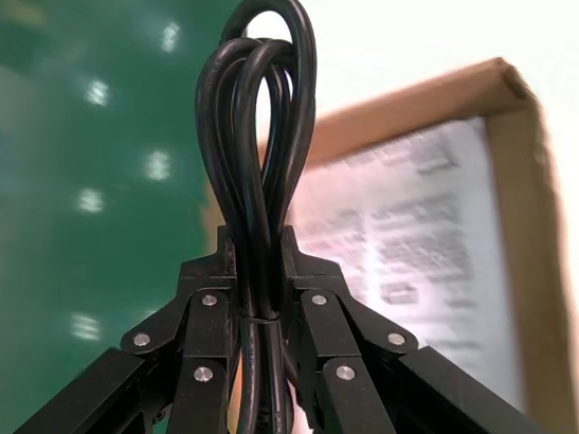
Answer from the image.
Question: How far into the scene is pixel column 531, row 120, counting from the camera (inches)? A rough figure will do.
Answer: 10 in from the camera.

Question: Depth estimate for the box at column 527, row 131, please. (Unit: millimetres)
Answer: About 264 mm.

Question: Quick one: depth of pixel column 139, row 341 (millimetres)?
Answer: Pixel column 139, row 341 sits about 103 mm away.

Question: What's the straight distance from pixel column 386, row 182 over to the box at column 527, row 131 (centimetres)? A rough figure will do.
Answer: 8 cm or so.

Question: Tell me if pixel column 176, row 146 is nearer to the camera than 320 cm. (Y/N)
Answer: Y

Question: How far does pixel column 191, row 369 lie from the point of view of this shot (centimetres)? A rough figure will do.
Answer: Maybe 9 cm.

